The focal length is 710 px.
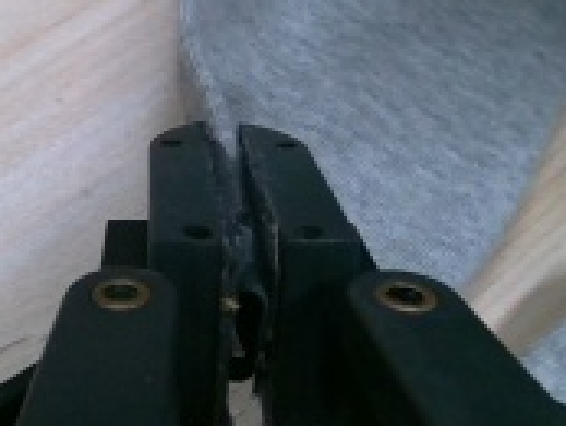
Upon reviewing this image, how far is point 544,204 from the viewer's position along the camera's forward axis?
0.136m

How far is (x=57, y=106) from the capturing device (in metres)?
0.122

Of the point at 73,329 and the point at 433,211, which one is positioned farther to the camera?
the point at 433,211

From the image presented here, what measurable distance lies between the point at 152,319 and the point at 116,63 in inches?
3.01

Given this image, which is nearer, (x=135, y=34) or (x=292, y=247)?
(x=292, y=247)

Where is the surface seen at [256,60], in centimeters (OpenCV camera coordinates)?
(-0.5, -2.5, 11.7)

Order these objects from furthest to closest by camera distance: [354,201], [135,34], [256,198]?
1. [135,34]
2. [354,201]
3. [256,198]

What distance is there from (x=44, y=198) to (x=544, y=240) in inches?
3.44

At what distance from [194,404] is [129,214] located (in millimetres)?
48

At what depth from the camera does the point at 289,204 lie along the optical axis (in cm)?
8.1

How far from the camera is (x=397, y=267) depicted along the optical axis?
107 millimetres

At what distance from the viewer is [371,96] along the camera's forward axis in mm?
122

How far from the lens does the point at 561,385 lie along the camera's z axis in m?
0.102

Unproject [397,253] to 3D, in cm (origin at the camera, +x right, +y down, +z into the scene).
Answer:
(1.6, 0.6, 10.8)

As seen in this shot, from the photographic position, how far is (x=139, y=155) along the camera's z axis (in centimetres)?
12.3

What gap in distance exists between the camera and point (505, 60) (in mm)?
137

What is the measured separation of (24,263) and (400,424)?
7.1cm

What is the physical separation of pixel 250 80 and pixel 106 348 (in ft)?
0.208

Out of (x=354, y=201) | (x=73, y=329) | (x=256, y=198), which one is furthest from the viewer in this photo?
(x=354, y=201)

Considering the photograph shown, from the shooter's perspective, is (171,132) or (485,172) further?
(485,172)

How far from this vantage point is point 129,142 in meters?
0.123

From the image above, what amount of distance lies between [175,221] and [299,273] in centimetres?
1.4

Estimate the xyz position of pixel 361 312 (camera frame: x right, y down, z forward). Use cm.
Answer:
(0.7, 0.9, 6.9)
